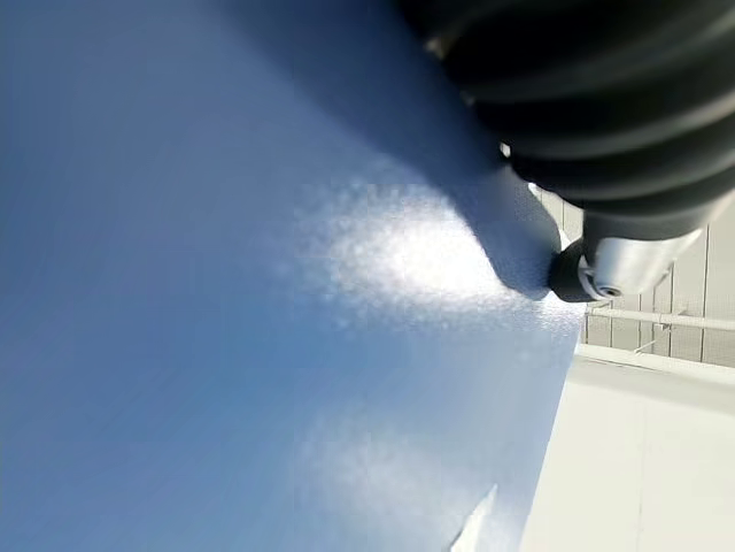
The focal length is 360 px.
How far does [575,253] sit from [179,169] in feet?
0.342

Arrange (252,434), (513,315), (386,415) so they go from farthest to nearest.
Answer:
(513,315) → (386,415) → (252,434)

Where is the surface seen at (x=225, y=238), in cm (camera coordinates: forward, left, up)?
(4.2, 1.7, 0.7)

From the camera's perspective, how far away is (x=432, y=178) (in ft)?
0.220

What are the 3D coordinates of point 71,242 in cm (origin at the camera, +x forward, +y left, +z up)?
(3.3, 2.8, 0.5)

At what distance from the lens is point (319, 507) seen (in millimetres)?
57

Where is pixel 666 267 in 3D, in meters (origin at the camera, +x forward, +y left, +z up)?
(0.084, -0.068, 0.007)

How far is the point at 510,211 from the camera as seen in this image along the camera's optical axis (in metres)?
0.091

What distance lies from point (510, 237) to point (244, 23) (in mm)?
74

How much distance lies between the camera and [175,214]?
3.8 cm

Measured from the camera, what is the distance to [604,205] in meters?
0.067

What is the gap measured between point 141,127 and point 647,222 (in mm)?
77

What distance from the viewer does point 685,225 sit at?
2.47 inches

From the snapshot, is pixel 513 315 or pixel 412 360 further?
pixel 513 315

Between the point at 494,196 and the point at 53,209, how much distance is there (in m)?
0.078

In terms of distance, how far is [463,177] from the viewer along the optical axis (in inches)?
2.91

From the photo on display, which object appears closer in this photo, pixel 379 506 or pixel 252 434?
pixel 252 434

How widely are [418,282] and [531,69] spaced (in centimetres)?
3.7

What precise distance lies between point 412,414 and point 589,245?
0.059m

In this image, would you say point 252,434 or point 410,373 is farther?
point 410,373

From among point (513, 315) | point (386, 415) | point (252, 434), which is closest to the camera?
point (252, 434)

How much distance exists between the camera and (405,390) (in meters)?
0.071

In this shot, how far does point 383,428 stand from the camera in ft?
0.220
